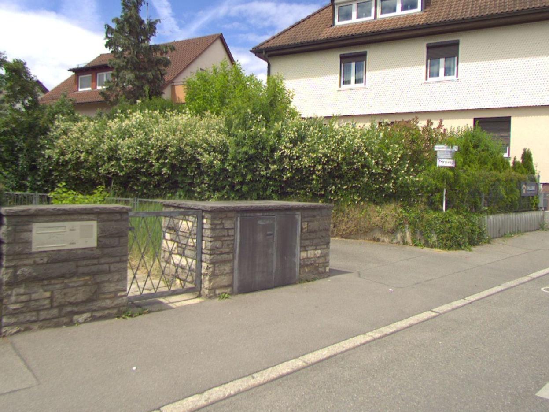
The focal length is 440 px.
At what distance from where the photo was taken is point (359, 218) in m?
10.6

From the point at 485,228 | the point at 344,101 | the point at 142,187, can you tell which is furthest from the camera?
the point at 344,101

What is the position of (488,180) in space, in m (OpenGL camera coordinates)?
(5.32, 0.64, -11.36)

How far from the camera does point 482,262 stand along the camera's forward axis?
8.57 metres

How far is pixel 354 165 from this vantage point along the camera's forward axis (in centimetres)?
1058

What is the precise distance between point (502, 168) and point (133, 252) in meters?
10.7

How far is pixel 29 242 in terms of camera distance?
393cm

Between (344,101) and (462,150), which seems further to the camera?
(344,101)

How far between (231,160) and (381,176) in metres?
3.69

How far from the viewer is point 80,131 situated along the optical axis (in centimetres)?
1251

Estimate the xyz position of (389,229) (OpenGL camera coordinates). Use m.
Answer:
(2.65, -0.51, -10.46)

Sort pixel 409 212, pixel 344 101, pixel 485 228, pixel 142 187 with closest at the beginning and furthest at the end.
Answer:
pixel 409 212, pixel 485 228, pixel 142 187, pixel 344 101

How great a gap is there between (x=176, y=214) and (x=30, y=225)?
1857 millimetres

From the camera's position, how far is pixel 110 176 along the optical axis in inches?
494

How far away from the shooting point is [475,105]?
53.3ft

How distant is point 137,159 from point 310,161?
4948mm

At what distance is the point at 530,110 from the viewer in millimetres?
15606

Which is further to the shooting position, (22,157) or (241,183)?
(22,157)

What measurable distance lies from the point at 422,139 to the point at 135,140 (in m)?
7.48

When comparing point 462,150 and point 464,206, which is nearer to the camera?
point 464,206

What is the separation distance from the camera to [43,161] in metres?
12.8

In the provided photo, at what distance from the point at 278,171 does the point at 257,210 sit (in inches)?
206

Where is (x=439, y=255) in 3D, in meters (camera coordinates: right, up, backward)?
(3.21, -0.92, -8.89)
